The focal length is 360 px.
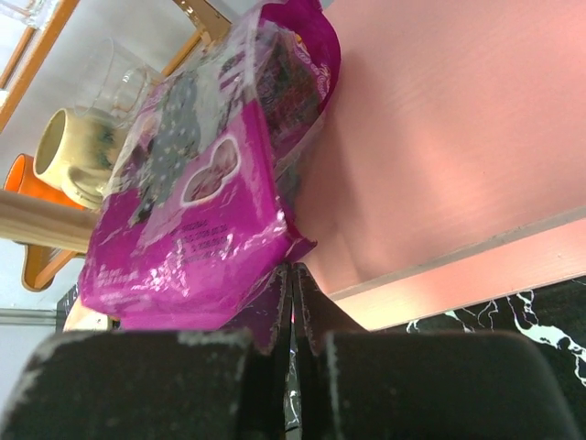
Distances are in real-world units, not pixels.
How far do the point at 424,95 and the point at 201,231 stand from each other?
118mm

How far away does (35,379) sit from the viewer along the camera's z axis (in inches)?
1.23

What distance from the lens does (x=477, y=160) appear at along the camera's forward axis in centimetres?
14.3

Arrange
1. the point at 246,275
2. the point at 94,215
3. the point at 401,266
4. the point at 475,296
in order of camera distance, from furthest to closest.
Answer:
the point at 475,296 → the point at 94,215 → the point at 401,266 → the point at 246,275

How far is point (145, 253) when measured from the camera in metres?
0.16

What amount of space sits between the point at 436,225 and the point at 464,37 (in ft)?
0.29

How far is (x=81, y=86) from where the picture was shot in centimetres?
39.2

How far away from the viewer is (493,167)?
139mm

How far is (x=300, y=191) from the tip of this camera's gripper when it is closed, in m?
0.07

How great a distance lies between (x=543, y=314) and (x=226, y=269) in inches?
10.55

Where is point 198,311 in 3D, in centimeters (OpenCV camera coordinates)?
(-4.1, 3.6, 14.8)

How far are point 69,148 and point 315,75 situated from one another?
30.9 cm

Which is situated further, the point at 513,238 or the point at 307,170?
the point at 307,170

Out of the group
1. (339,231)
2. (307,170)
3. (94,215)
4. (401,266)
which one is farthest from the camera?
(94,215)

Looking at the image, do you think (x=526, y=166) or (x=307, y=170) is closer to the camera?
(x=526, y=166)

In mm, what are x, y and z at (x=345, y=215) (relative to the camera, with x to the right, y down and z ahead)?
(24, -4, 177)

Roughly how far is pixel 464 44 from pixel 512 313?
224mm

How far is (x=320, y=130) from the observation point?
202 mm

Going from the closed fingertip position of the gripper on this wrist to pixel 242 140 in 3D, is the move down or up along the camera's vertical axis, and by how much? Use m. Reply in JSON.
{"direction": "up", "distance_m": 0.051}

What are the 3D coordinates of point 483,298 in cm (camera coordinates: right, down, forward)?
(14.8, 5.9, 28.1)

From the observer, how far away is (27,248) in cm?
58.5

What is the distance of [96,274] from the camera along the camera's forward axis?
178mm

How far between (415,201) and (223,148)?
0.277 feet

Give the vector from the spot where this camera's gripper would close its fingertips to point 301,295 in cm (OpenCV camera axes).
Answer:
(0.3, 0.1, -4.5)

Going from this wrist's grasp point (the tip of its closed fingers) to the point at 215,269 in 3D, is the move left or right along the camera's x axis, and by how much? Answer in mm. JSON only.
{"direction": "left", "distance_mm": 28}

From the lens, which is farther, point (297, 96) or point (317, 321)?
point (297, 96)

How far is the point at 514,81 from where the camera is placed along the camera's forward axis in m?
0.14
